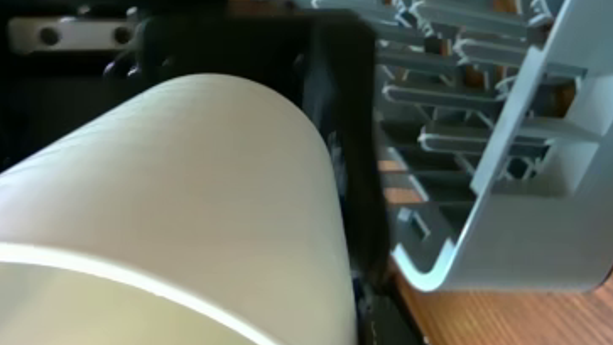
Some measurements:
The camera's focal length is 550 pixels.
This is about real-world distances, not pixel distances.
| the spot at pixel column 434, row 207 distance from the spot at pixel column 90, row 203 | 0.27 meters. |
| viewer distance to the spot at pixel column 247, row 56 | 0.16 meters. |
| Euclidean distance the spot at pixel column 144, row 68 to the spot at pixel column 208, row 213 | 0.10 meters. |
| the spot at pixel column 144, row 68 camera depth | 0.16 meters. |
